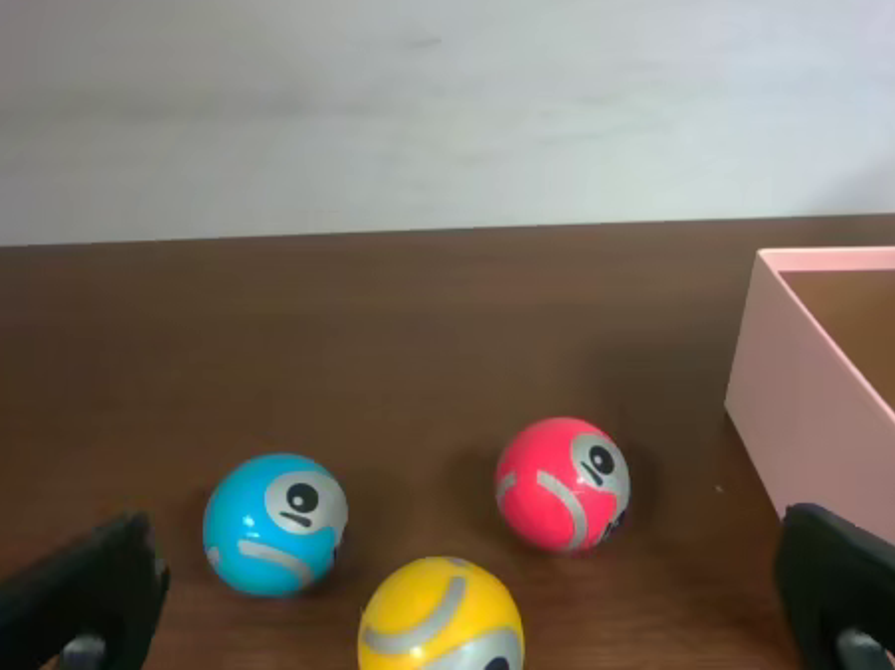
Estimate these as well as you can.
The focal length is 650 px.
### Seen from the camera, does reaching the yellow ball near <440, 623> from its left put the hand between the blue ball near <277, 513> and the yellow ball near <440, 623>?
yes

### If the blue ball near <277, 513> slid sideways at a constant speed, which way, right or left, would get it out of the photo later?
right

